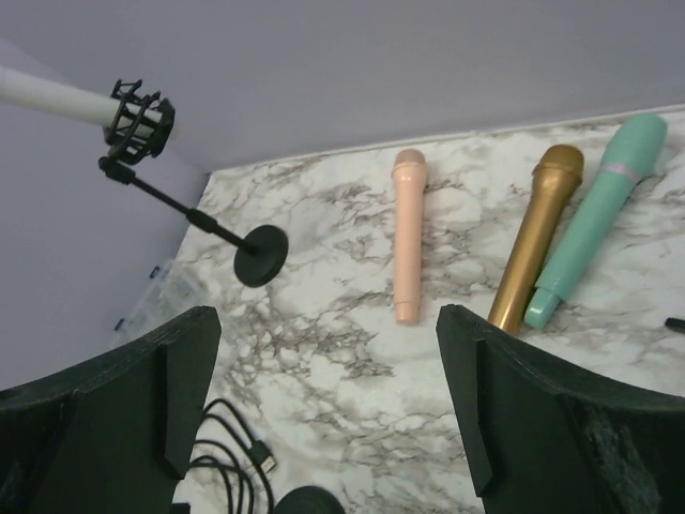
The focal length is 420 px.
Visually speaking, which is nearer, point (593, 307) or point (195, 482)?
point (593, 307)

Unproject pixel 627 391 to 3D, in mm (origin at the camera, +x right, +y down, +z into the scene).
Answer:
(48, 22, 70)

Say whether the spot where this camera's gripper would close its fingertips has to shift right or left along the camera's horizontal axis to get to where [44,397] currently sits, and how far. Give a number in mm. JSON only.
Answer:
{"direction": "left", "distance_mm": 44}

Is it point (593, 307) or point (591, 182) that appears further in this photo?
point (591, 182)

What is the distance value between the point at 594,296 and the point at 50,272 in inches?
32.02

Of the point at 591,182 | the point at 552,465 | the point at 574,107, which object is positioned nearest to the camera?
the point at 552,465

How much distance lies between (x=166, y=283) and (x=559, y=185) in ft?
2.184

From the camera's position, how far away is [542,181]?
438mm

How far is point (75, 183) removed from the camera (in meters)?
0.745

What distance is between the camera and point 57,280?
72.5 cm

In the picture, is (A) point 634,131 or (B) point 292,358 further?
(B) point 292,358

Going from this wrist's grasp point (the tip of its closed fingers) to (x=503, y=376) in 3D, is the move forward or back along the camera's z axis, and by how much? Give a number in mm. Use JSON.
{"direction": "back", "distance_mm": 61}

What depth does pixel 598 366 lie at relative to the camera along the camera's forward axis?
37.7 cm

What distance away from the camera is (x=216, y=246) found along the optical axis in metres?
0.790

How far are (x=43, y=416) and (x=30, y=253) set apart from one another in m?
0.795

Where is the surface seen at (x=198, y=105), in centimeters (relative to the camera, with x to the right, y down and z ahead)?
(-24.9, -26.1, 71.0)

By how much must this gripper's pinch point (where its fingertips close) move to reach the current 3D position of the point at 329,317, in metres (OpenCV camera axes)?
(-0.016, 0.059, 0.422)

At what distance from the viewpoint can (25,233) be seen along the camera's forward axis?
2.259ft

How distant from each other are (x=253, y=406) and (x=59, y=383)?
538mm

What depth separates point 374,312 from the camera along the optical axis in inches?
21.03

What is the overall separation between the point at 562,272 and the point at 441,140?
0.892 ft

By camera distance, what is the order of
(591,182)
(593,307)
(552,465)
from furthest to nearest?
1. (591,182)
2. (593,307)
3. (552,465)

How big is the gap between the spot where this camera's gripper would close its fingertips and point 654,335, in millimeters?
353

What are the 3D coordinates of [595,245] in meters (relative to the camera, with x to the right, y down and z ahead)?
(0.239, -0.013, 0.397)

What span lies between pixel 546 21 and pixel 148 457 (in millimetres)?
472

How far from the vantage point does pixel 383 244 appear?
57.1 cm

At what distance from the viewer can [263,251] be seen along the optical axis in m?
0.682
